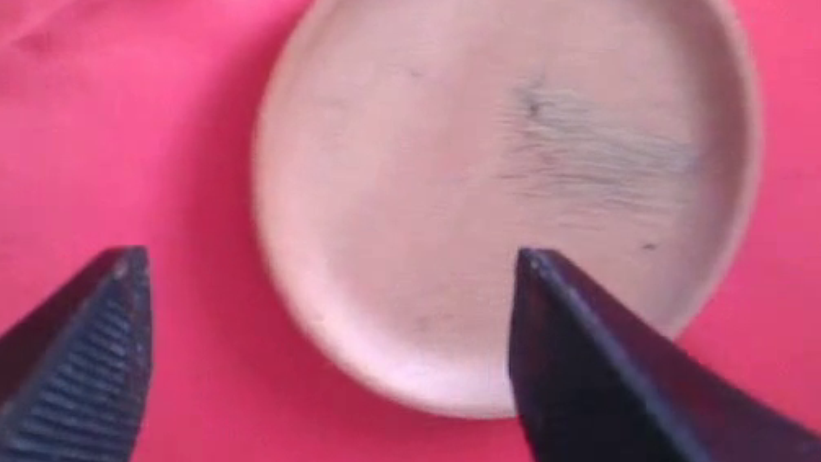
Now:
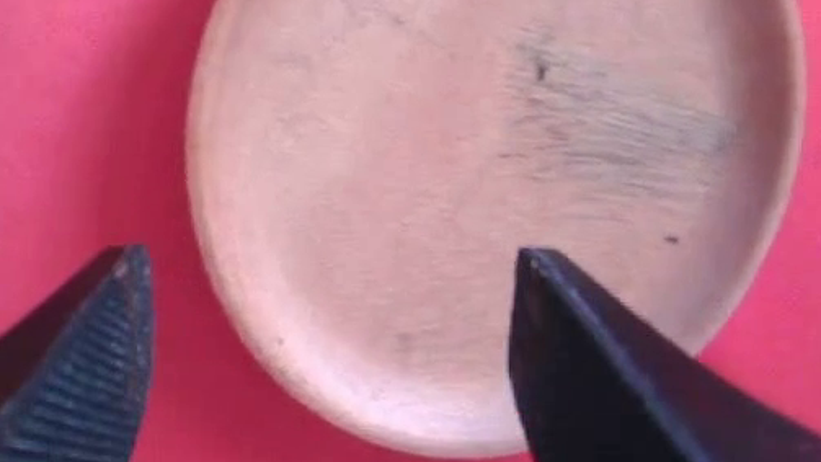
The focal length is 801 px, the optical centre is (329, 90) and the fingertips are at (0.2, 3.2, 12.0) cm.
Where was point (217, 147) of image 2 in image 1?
[274, 168]
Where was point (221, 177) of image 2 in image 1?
[276, 190]
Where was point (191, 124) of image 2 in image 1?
[255, 151]
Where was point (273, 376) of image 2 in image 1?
[316, 347]
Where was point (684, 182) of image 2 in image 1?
[658, 198]
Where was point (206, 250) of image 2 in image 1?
[262, 247]
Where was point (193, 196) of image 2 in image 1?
[254, 205]
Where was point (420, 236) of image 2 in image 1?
[435, 239]
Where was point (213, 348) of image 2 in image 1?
[270, 325]
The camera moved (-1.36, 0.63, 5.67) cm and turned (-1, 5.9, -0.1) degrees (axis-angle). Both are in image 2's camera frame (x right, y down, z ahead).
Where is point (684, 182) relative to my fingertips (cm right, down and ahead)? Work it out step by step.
In image 1: (658, 198)
Lens distortion: small
Without the rotation = (658, 198) rotated by (1, -5.9, 0.1) degrees = (564, 181)
Shift in x = 564 - 684 = -120 px
Pixels from centre = 564 - 329 = 235 px
Depth = (focal length × move right - pixels from centre × move ahead) / shift = (801 × (-1.36) - 235 × 5.67) / (-120) = (-1089.36 - 1332.45) / (-120) = -2421.81 / (-120) = 20.2 cm
Right of the camera = (x - centre x) × depth / focal length = (684 - 329) × 20.2 / 801 = 9.0 cm
Down from the camera = (y - centre y) × depth / focal length = (182 - 90) × 20.2 / 801 = 2.3 cm
From the fingertips = (right, down, depth) - fingertips = (9.0, 2.3, 20.2) - (0.2, 3.2, 12.0) = (8.8, -0.9, 8.2) cm
Between the fingers? no
